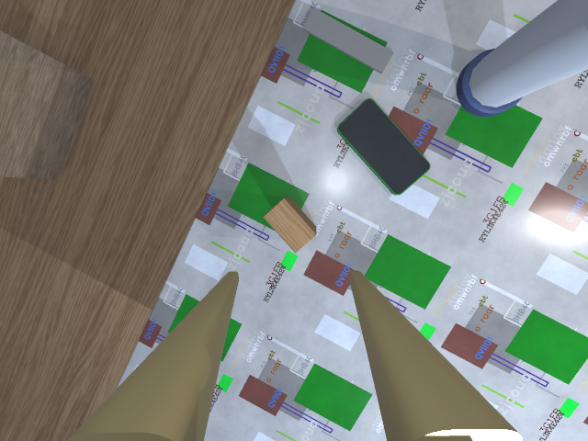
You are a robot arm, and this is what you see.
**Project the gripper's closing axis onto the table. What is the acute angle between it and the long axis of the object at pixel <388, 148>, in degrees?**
48

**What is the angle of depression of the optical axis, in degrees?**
83

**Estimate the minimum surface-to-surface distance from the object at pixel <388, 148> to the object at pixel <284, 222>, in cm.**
12.5

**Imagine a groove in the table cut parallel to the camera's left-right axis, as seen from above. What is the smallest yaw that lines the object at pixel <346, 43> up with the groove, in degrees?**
30

